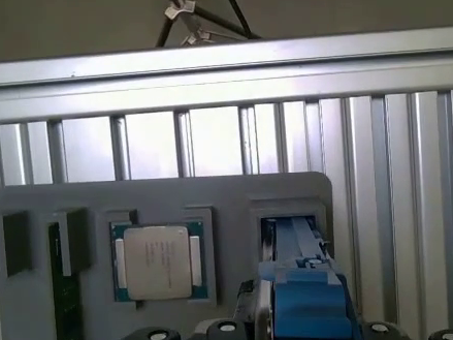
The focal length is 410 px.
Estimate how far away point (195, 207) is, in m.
0.237
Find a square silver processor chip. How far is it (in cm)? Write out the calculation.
Pixel: (159, 275)
Edges: (156, 227), (159, 299)
Size in the image = √((159 − 156)² + (299 − 227)²) = 72 px
Real size ≈ 4.2 cm
Distance from the camera = focal length × real size / size in the image = 410 × 4.2 / 72 = 23.9 cm
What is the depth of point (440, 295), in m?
0.250
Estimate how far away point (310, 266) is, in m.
0.138
